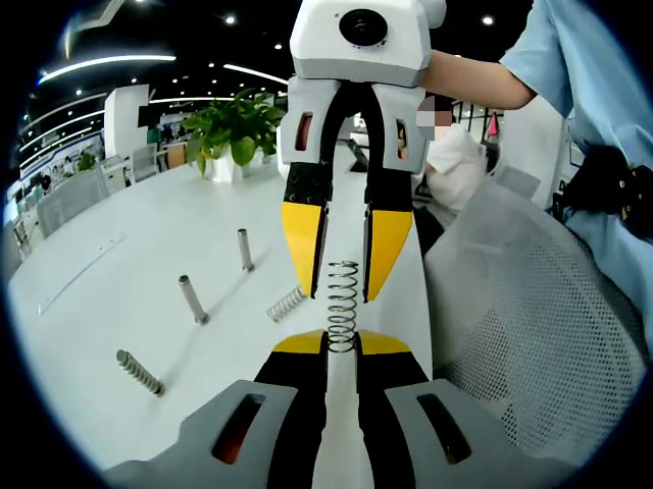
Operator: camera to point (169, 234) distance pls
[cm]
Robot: 32.7 centimetres
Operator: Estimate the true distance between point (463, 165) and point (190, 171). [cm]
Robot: 120.9 centimetres
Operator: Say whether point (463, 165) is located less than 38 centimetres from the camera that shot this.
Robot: no
